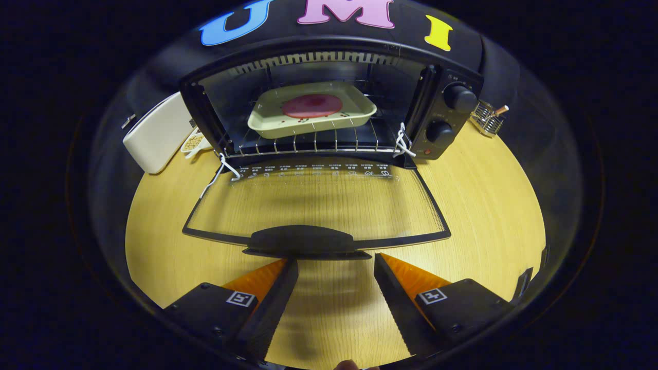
**Question:** Order point [432, 230] and the black toaster oven seen at [442, 110] by distance to the camera: which is closest?
**Answer:** black toaster oven seen at [442, 110]

**Question:** Taking depth into account, what's the distance between point [432, 230] and the black toaster oven seen at [442, 110] in m?
**Answer:** 0.167

**Question:** Tell me if the pale green tray seen at [267, 126] is beyond 0.4 metres from the camera. (Y/N)
**Answer:** N

**Question:** Is point [361, 218] nearer than 0.25 metres to the camera or not? (Y/N)
**Answer:** Y

